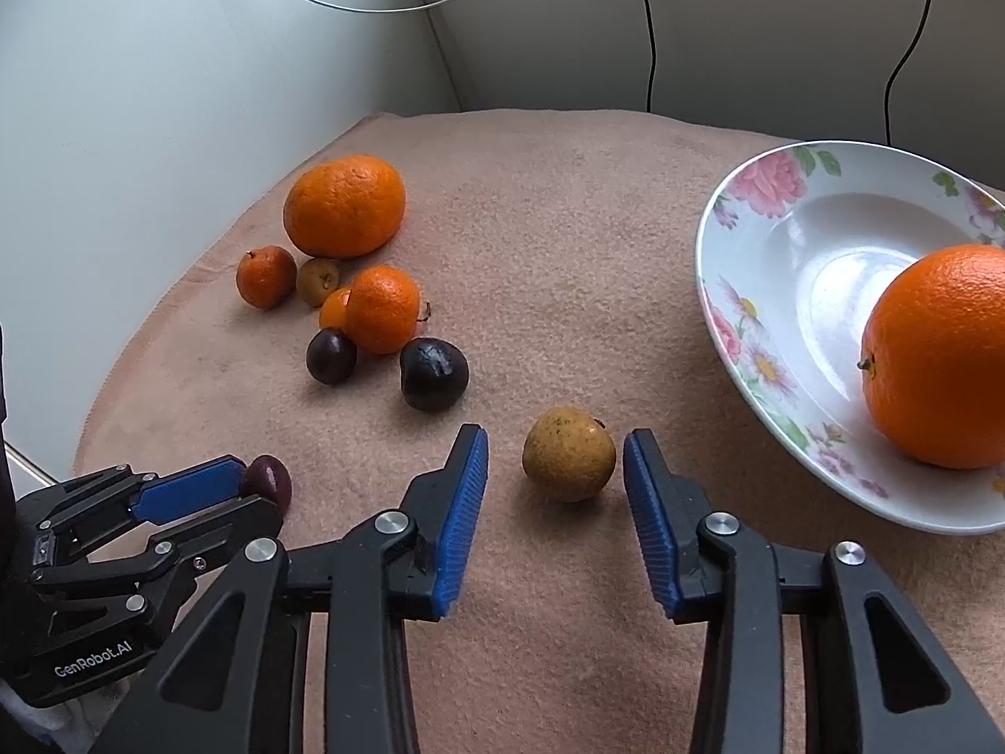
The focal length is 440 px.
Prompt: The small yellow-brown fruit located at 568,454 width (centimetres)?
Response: 2.7 cm

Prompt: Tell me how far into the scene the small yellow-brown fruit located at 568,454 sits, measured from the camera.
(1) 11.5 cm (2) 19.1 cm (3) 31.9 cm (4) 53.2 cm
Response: 1

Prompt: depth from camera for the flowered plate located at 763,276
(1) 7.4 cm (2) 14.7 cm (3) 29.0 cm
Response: 2

